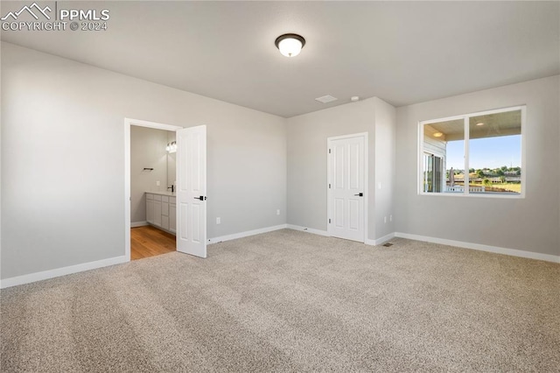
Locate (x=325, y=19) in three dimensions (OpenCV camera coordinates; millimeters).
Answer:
(437, -1615, 2381)

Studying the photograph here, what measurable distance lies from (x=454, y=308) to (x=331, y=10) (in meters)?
3.04

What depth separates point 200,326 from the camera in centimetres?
207

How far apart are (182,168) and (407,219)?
4540 mm

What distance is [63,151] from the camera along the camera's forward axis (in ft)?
10.3

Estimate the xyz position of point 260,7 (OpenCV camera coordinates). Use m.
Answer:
(-0.18, -1.61, 2.22)

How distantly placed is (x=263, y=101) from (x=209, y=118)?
1111 millimetres

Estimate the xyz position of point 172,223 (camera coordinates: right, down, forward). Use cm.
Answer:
(-228, 79, 523)

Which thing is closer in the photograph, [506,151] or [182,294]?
[182,294]

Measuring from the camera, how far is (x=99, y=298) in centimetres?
253

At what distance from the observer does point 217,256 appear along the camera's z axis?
3.98 meters

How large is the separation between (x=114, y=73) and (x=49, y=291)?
2886mm

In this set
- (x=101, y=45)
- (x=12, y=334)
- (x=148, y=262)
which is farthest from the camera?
(x=148, y=262)

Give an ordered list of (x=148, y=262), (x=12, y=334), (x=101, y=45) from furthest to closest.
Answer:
(x=148, y=262)
(x=101, y=45)
(x=12, y=334)

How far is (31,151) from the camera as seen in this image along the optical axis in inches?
115

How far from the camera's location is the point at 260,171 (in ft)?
18.6

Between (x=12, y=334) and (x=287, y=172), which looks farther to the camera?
(x=287, y=172)

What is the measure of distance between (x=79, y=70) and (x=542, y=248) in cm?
715

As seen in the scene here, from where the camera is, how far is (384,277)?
309 cm

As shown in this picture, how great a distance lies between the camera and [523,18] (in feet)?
7.78

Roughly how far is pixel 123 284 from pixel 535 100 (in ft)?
20.9

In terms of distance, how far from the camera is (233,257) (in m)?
3.88
